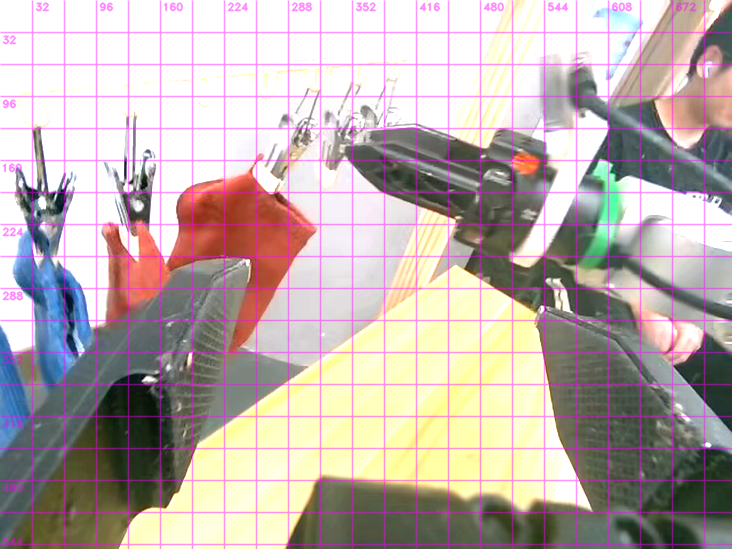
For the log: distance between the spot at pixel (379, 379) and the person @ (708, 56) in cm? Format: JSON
{"estimate_cm": 91.2}
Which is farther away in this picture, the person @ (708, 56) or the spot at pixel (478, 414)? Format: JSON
{"estimate": "person @ (708, 56)"}
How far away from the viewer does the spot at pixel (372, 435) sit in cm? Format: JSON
{"estimate_cm": 38.3}
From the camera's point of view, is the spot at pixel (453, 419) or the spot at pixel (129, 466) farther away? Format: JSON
{"estimate": "spot at pixel (453, 419)"}
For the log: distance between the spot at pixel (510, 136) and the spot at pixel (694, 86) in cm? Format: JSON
{"estimate_cm": 90.2}
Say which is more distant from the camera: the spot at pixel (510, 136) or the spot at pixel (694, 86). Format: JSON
{"estimate": "spot at pixel (694, 86)"}
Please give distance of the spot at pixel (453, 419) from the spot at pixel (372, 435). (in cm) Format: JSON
{"estimate_cm": 7.8}
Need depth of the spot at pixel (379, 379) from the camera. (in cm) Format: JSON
{"estimate_cm": 44.1}
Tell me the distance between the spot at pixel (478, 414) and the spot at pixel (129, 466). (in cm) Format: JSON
{"estimate_cm": 38.9}
